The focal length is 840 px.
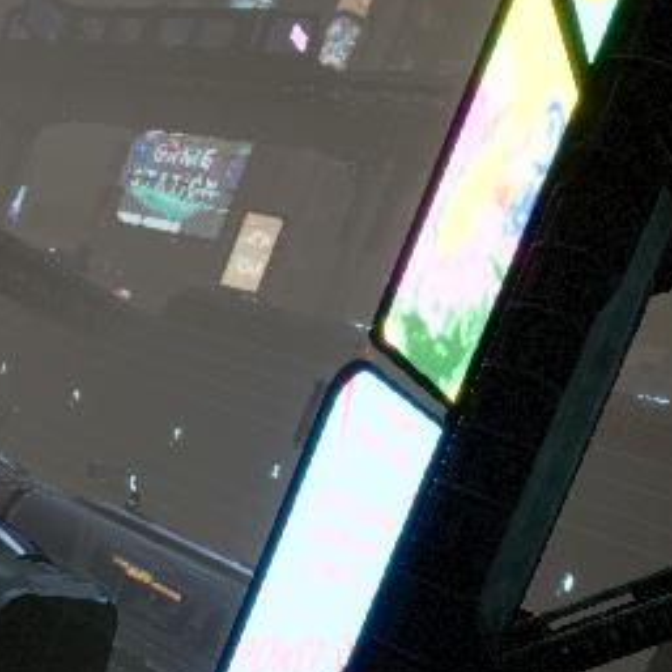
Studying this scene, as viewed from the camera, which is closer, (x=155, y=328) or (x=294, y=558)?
(x=294, y=558)

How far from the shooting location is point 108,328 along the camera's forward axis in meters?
39.4

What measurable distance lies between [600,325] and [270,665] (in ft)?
6.71

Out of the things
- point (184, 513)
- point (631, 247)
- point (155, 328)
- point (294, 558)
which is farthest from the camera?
point (155, 328)

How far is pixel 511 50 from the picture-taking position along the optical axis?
2.78 metres

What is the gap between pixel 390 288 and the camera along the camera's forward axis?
251cm

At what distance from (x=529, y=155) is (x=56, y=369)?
4124 cm

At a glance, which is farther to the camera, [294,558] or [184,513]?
[184,513]

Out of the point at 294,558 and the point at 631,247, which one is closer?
the point at 294,558

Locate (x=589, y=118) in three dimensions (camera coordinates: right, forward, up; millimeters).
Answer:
(897, 3532, 746)

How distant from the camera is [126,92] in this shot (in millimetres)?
47178

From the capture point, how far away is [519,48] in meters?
2.82

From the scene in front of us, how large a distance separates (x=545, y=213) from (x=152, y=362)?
36.4 m

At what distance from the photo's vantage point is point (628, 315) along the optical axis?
163 inches

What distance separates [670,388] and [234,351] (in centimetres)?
1938

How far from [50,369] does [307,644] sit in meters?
41.7

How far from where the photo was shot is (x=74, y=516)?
59.8 feet

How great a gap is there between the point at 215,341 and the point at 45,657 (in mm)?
29536

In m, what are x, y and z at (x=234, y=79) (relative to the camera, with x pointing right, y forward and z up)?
(-5.25, 43.22, 11.70)

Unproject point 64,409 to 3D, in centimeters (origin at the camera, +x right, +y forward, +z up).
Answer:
(-1365, 4050, -365)

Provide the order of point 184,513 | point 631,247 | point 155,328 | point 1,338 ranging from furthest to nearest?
point 1,338, point 155,328, point 184,513, point 631,247

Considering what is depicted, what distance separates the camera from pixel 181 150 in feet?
186

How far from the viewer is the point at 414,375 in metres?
2.77
